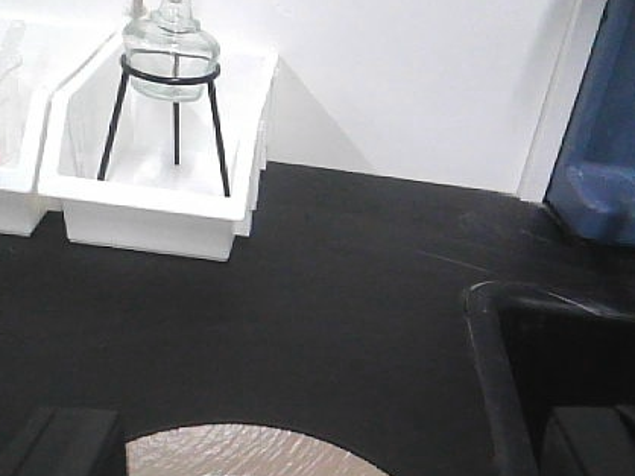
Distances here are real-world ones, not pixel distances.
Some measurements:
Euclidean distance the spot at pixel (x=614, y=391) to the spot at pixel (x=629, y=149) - 25 centimetres
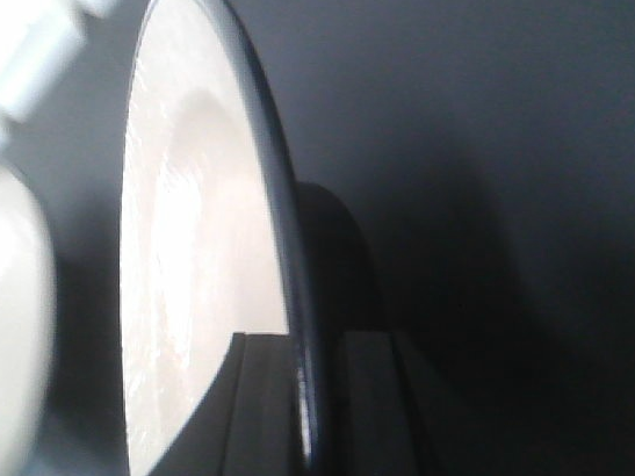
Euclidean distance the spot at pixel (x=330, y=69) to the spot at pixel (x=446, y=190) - 9 centimetres
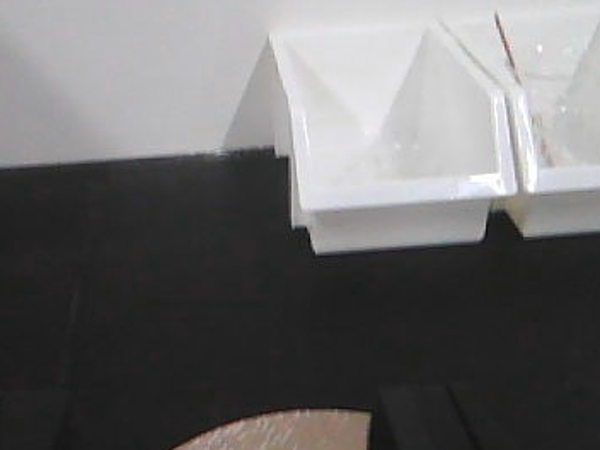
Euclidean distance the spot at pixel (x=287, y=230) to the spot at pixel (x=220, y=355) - 16 centimetres
